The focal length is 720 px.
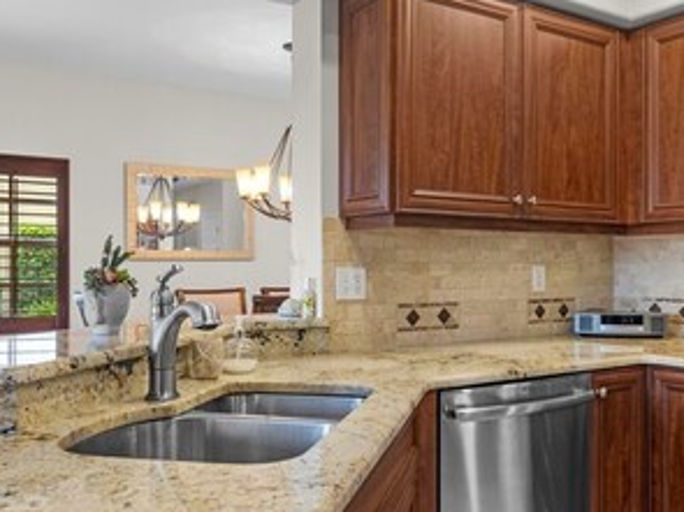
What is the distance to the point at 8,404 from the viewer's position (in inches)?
55.9

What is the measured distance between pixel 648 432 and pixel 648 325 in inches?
23.6

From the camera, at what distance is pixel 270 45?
485cm

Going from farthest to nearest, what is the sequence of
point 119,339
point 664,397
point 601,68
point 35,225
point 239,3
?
point 35,225, point 239,3, point 601,68, point 664,397, point 119,339

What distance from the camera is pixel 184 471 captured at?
1.13 m

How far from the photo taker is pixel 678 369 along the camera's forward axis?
93.9 inches

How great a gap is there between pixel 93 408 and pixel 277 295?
4.06 meters

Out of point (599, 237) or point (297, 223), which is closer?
point (297, 223)

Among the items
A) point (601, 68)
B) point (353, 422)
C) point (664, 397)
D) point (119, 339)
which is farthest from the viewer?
point (601, 68)

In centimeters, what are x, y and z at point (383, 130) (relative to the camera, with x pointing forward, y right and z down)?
(246, 14, -42)

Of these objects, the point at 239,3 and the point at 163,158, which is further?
the point at 163,158

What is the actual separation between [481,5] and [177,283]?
157 inches

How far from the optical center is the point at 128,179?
5.75 metres

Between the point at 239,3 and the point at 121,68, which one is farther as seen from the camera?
the point at 121,68

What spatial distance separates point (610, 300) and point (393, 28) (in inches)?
68.2

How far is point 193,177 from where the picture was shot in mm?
6017

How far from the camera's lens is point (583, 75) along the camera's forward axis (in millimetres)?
2873

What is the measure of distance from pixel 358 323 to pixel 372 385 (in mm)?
802

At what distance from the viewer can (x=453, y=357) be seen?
2.49 metres

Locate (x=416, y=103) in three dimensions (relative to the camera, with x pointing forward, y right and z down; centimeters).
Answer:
(249, 26, -52)

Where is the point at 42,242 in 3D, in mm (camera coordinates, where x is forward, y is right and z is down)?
(5446, -2194, -93)

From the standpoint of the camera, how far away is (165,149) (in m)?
5.92

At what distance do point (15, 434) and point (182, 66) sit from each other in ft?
14.3
